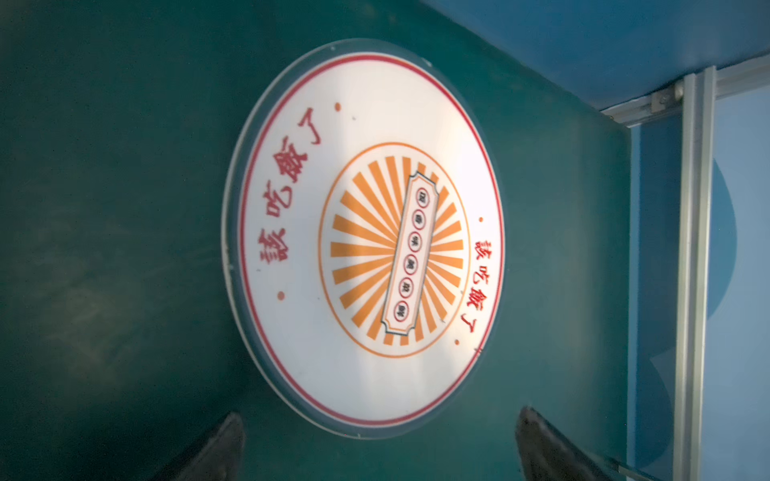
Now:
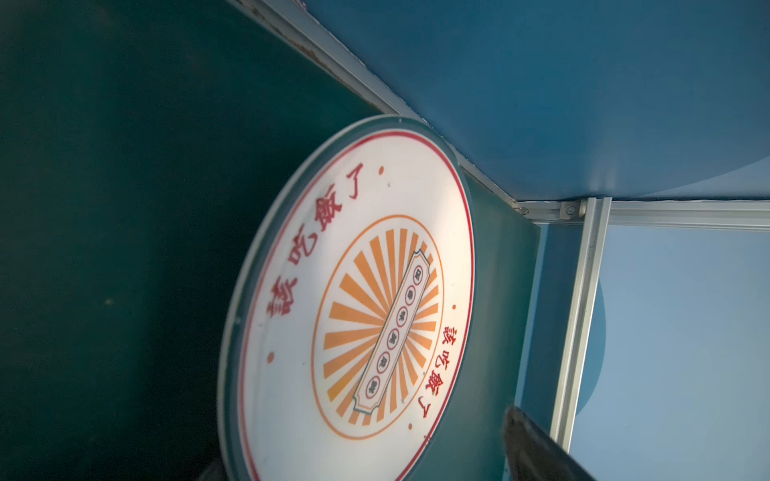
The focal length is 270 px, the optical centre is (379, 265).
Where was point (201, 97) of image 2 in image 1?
[396, 44]
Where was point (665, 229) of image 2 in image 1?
out of view
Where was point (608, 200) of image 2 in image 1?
[710, 70]
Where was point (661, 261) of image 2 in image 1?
out of view
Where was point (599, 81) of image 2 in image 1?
out of view
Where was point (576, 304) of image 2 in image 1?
[687, 195]
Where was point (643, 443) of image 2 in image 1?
out of view
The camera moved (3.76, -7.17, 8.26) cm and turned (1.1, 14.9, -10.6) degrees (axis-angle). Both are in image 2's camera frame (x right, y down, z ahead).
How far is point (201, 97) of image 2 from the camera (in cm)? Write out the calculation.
In image 1: (396, 44)
Lens distortion: small, but non-square pixels can throw off triangulation
Depth ≈ 7.1 cm
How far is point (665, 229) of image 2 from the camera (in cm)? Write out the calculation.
In image 1: out of view, so can't triangulate
Depth ≈ 39.5 cm
